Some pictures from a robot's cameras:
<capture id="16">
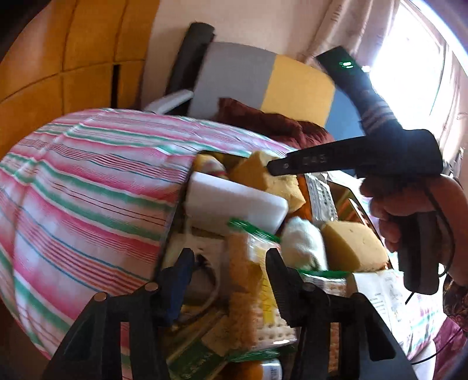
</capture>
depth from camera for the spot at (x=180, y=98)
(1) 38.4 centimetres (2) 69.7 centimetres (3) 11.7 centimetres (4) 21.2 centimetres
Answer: 2
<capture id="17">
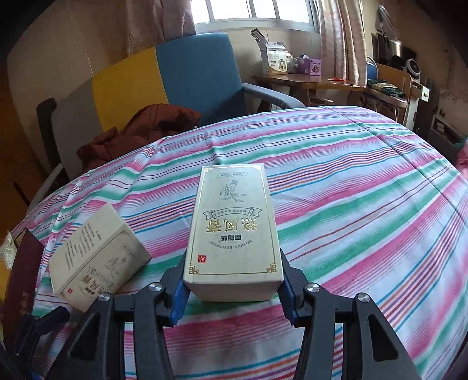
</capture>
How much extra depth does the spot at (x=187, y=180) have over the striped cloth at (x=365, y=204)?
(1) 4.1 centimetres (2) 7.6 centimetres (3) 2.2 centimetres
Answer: 2
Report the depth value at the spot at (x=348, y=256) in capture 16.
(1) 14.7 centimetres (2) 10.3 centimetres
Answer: 1
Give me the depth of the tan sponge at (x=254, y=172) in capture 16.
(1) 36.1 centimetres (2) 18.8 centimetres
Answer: 2
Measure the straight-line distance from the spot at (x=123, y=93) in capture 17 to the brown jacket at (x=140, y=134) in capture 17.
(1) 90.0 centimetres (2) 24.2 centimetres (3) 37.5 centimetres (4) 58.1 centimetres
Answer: 3
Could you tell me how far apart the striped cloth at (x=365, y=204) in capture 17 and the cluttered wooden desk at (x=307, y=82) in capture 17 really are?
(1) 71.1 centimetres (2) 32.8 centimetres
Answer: 1
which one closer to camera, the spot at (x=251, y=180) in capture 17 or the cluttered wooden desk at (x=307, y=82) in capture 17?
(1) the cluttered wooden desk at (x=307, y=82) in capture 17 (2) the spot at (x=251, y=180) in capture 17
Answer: 2
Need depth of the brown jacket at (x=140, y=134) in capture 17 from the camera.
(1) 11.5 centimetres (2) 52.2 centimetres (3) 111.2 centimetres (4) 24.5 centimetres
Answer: 2
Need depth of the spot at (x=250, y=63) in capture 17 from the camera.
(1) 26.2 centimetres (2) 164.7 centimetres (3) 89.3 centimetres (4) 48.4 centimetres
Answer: 3
